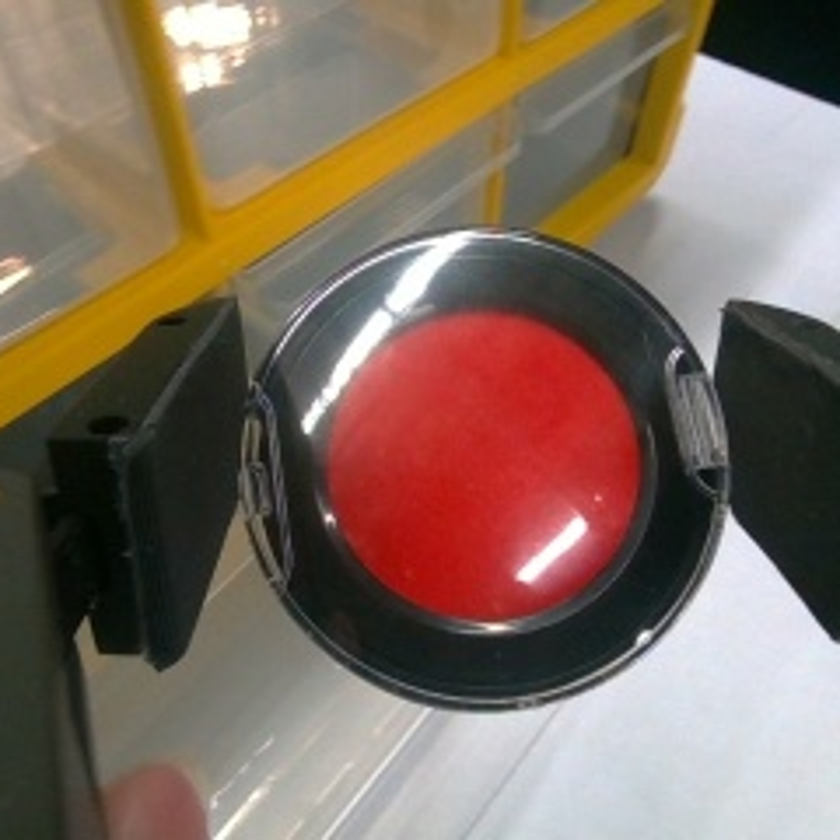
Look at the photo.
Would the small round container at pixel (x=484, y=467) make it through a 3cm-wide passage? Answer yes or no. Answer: no
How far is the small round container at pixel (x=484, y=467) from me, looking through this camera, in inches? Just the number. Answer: 4
